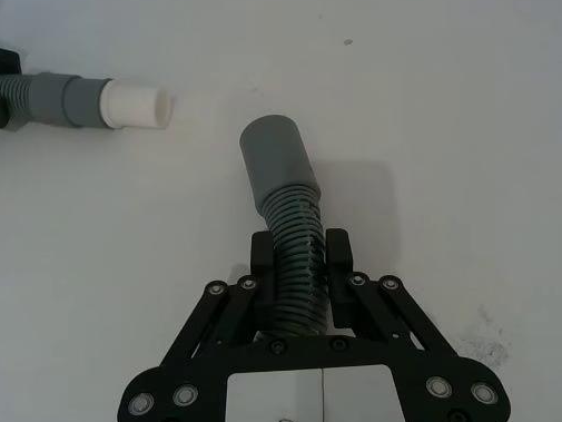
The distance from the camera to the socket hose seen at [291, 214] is 17 centimetres.
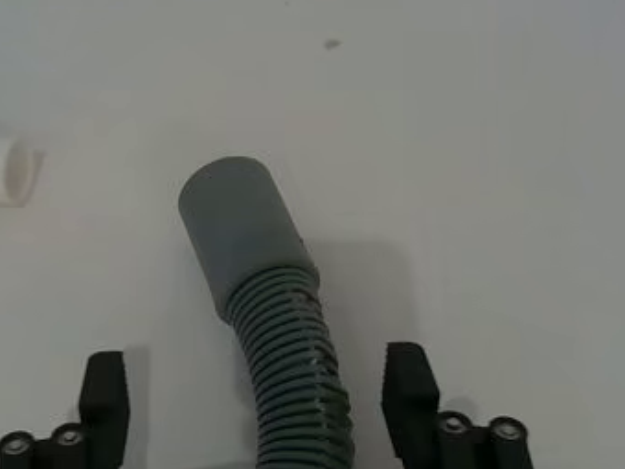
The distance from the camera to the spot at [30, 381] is 17 centimetres.
